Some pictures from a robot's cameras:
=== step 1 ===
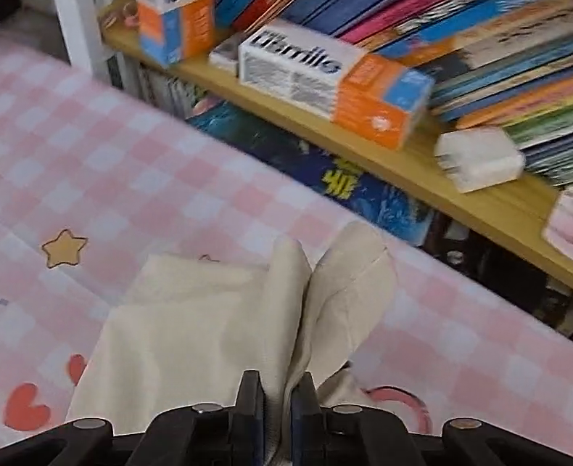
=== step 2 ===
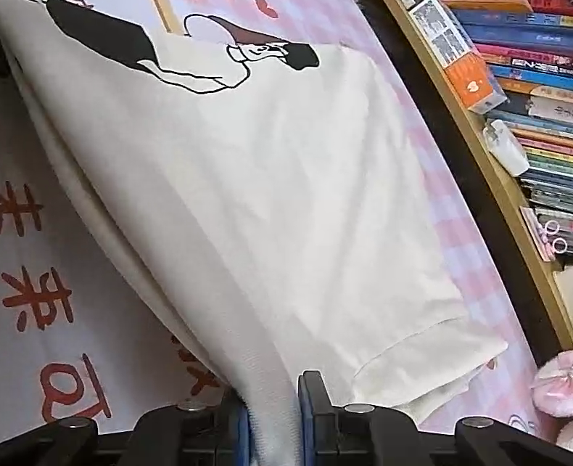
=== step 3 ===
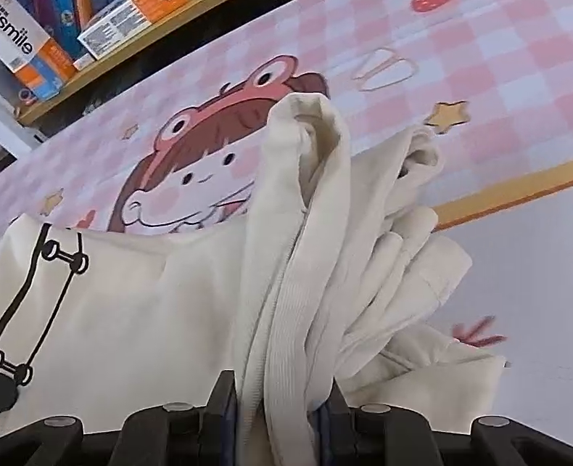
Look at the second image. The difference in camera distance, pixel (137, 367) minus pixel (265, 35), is -8.2 inches.
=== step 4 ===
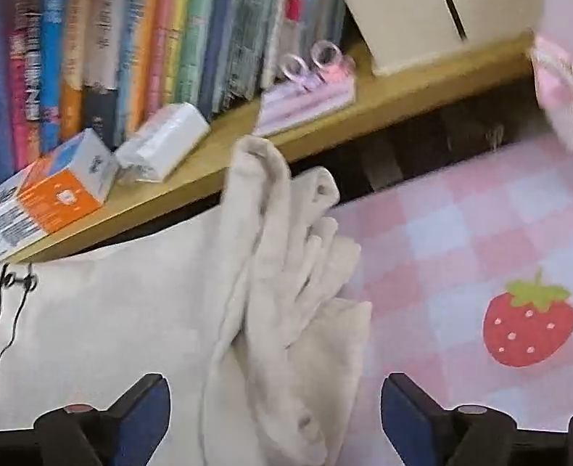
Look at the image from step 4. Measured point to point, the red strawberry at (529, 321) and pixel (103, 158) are 12.3 inches apart.
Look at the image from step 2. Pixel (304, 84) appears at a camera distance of 13.3 inches.
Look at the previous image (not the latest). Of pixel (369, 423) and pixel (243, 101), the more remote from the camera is pixel (243, 101).
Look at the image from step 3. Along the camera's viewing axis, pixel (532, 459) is 2.9 inches out.
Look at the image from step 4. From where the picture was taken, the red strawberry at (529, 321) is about 7.6 inches away.
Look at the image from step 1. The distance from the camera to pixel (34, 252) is 14.8 inches.
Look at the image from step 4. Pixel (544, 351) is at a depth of 7.1 inches.
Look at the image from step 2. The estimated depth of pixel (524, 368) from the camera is 18.4 inches.
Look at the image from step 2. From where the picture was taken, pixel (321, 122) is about 13.0 inches away.
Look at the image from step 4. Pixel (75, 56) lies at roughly 13.8 inches from the camera.
